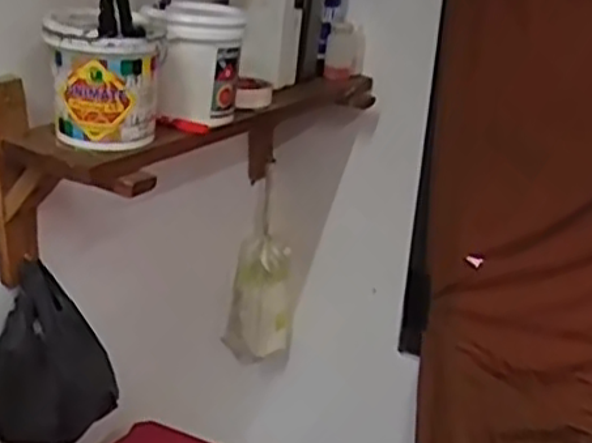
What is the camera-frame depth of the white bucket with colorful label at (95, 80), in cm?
84.9
